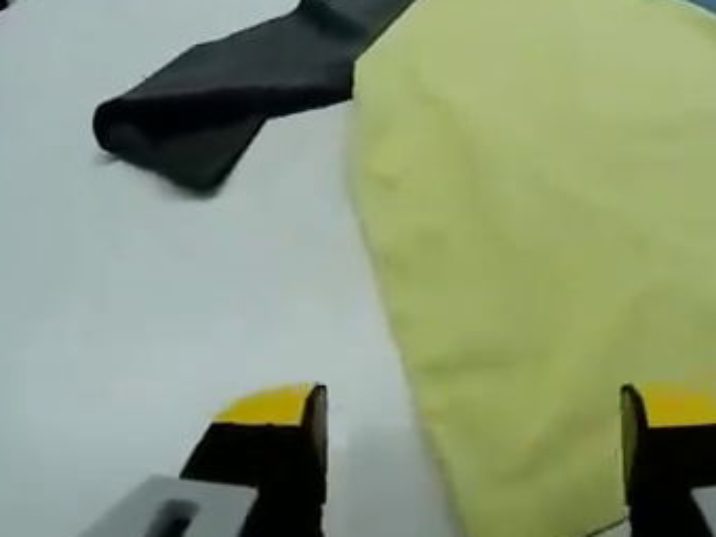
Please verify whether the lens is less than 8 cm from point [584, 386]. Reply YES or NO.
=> NO
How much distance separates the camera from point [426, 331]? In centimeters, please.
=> about 16.2 cm
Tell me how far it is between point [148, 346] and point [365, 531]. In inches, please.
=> about 4.6 in
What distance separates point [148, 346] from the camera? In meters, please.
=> about 0.180 m
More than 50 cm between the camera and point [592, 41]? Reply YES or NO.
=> NO
